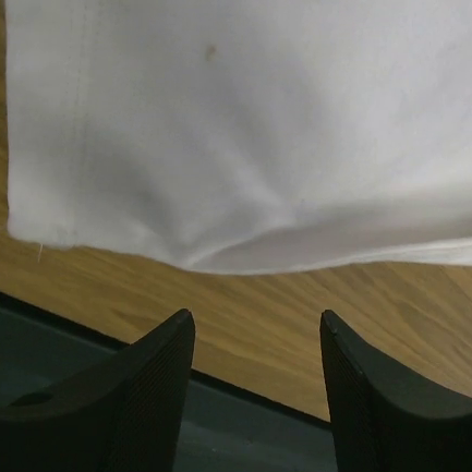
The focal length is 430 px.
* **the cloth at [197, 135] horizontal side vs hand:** left
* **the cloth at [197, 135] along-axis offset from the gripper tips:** 1.6in
